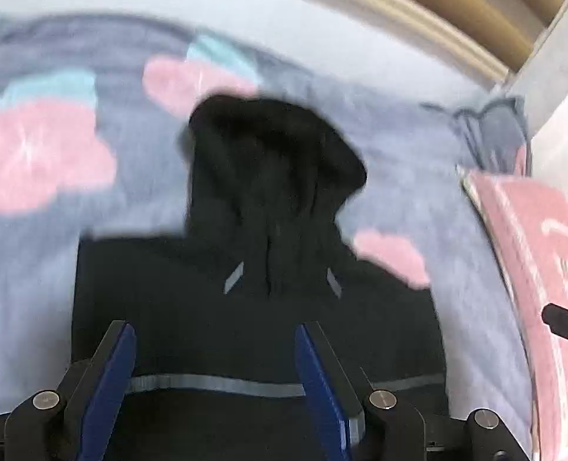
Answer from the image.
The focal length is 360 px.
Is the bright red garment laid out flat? It's laid out, but it's black, not red.
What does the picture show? A black garment lies spread on a flower-patterned cover, with blue gripper fingers in front of it.
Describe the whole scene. A black garment with what looks like a hood is spread out on a grey-blue fabric with pink and pale blue flower-like patches. Two blue gripper fingers reach in from the bottom edge. Pink patterned fabric is visible along the right side.
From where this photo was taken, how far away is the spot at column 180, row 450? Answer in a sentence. It's 270 millimeters away.
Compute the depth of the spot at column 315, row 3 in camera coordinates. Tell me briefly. Maybe 618 millimeters.
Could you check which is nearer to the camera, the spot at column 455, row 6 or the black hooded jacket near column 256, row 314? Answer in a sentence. The black hooded jacket near column 256, row 314 is closer to the camera.
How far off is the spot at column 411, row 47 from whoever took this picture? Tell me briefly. 734 millimeters.
